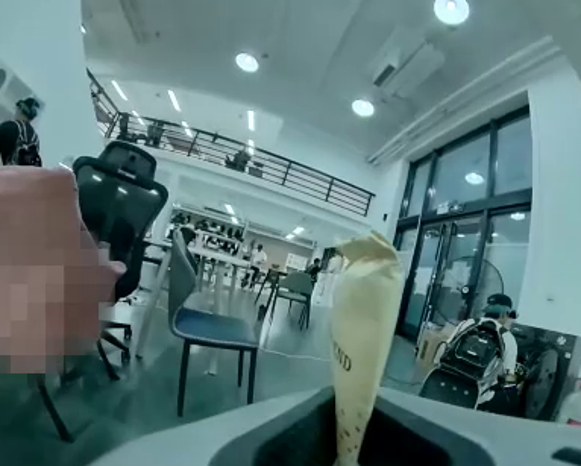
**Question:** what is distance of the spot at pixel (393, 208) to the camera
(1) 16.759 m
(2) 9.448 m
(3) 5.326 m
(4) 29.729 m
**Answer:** (3) 5.326 m

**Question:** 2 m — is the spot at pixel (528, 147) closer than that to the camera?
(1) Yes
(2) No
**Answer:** (2) No

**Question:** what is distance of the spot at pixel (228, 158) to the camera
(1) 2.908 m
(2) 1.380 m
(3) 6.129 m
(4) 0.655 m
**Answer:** (3) 6.129 m

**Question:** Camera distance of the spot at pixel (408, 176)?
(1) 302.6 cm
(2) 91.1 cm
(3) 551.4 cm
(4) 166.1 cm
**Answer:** (3) 551.4 cm

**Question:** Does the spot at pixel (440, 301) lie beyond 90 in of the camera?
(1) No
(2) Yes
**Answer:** (2) Yes

